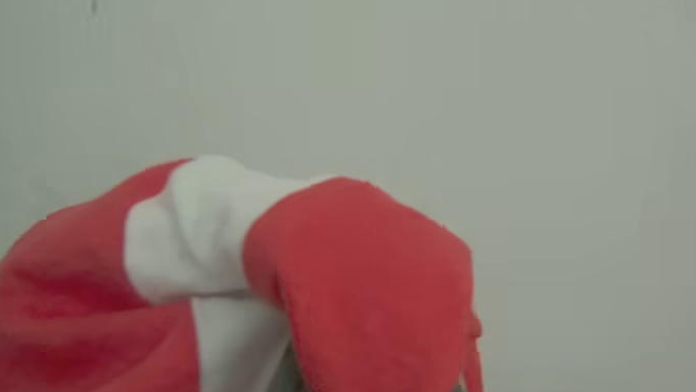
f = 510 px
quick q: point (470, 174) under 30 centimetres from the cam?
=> no
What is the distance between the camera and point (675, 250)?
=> 45.6 centimetres
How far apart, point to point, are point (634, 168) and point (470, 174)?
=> 14.7 centimetres
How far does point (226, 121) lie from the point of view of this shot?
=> 38.7 centimetres
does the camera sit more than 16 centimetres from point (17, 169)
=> yes
